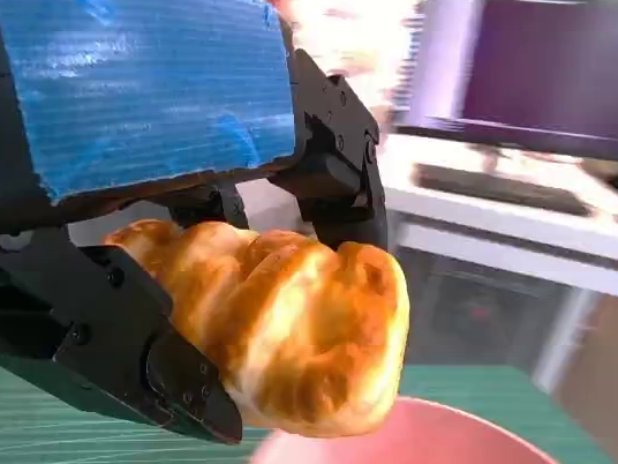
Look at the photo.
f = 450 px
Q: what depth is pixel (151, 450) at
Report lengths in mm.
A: 332 millimetres
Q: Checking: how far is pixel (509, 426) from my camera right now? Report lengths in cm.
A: 42.2 centimetres
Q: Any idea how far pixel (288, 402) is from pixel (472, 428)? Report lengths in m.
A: 0.234 metres
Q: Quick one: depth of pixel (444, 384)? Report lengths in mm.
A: 469 millimetres
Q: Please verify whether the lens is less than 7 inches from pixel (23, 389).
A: nope
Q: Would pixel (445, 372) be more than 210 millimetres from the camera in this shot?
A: yep
